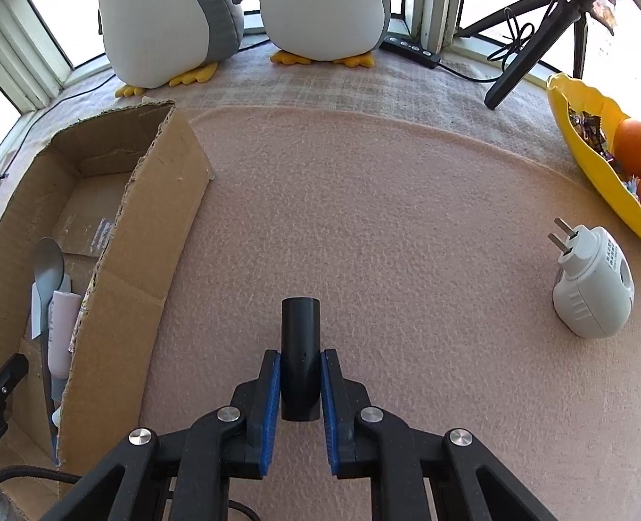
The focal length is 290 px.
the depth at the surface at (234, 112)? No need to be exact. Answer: 0.22 metres
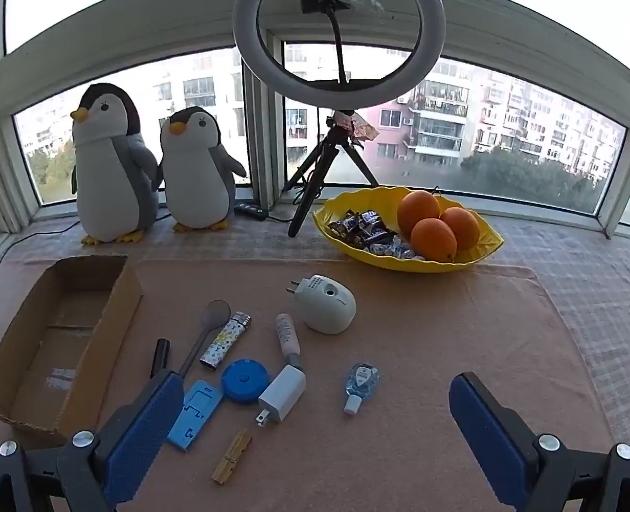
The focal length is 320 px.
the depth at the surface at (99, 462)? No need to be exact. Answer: 0.05 metres
